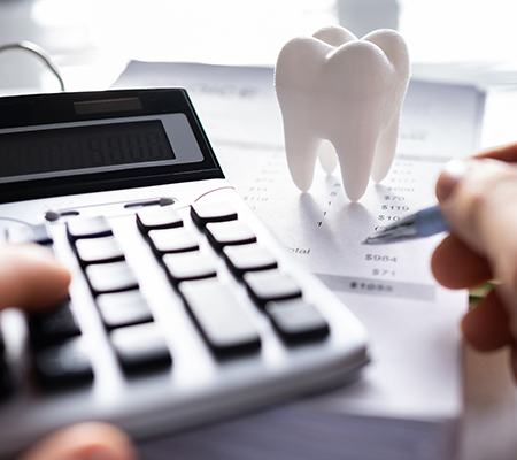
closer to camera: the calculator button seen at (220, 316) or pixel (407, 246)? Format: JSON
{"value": "calculator button seen at (220, 316)"}
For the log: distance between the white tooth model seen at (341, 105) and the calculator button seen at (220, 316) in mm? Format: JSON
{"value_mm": 108}
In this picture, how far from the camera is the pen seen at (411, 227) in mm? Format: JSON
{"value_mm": 391}
